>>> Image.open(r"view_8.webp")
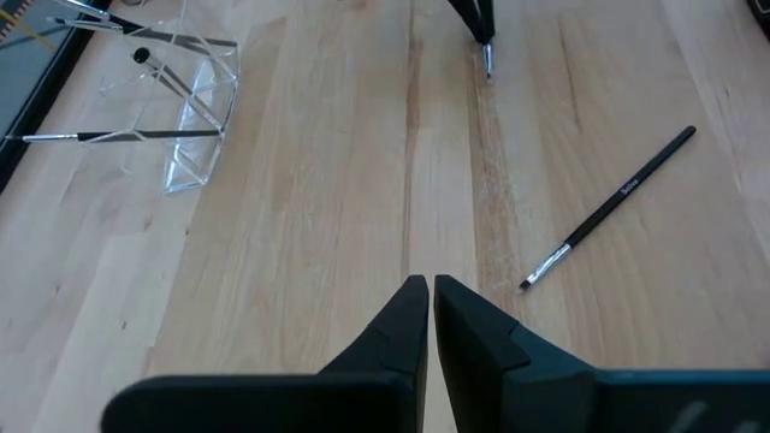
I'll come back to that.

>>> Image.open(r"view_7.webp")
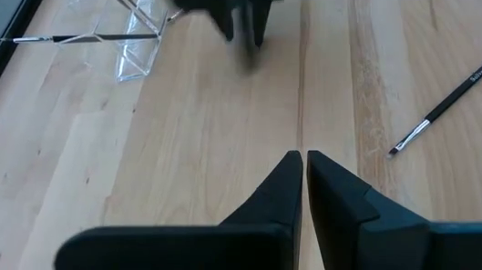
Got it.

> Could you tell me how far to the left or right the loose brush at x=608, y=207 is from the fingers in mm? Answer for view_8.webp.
right 114
